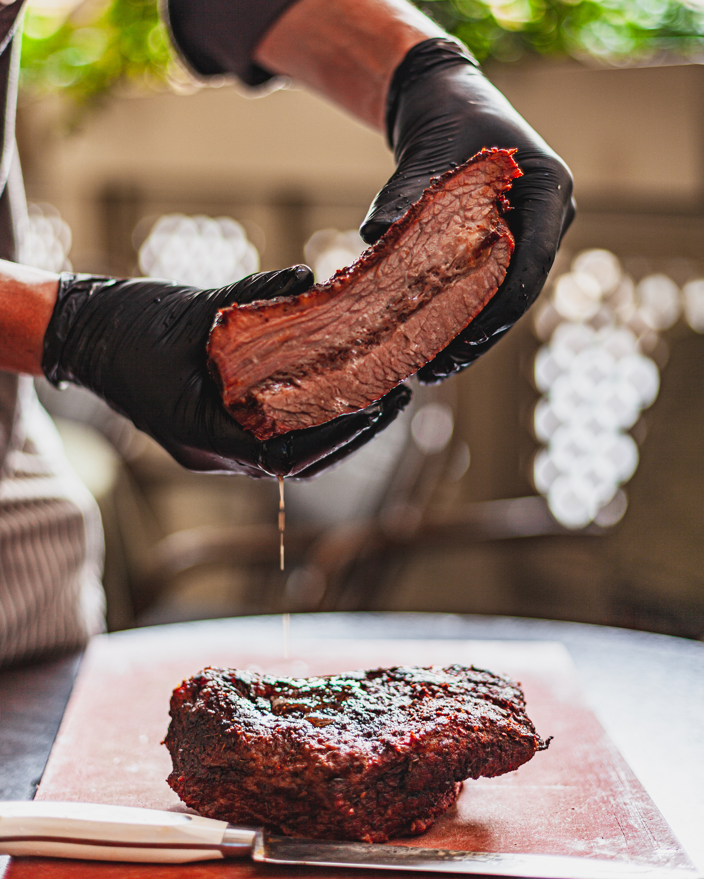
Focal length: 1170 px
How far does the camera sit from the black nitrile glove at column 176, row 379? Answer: roughly 66cm
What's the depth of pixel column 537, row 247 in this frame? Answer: roughly 66cm
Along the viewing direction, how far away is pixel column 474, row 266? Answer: roughly 64cm
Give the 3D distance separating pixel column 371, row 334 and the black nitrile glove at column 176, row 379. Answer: roughly 11cm
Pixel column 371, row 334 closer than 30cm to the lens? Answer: no
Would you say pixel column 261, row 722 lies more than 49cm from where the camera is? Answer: yes
